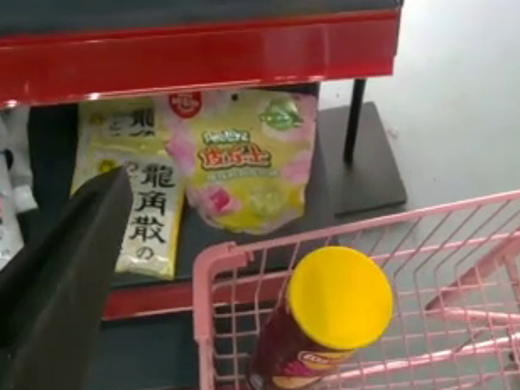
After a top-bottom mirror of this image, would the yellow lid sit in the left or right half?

right

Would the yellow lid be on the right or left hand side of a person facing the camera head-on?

left

